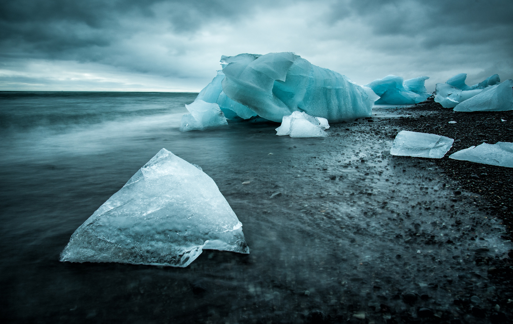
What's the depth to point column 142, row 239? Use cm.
~129 cm

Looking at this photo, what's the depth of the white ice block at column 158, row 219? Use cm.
~132 cm

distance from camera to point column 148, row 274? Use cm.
~120 cm

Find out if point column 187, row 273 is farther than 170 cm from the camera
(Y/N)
N

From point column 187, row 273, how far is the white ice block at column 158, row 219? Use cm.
~26 cm

